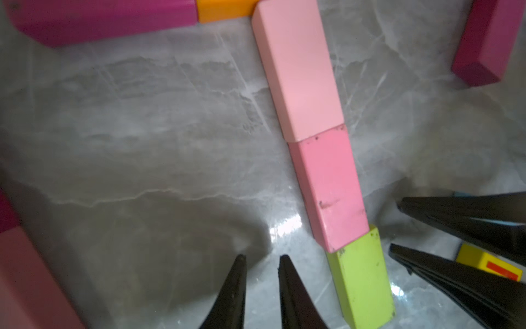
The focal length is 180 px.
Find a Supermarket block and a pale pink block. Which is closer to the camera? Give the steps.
Supermarket block: pixel (57, 22), depth ≈ 6.3 cm
Pale pink block: pixel (287, 26), depth ≈ 8.3 cm
Comparison: 6.3 < 8.3
Closer: Supermarket block
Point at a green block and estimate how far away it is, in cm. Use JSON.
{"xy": [357, 264], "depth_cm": 10.6}
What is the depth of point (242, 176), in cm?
9.9
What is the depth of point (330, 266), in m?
0.115
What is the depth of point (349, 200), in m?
0.100
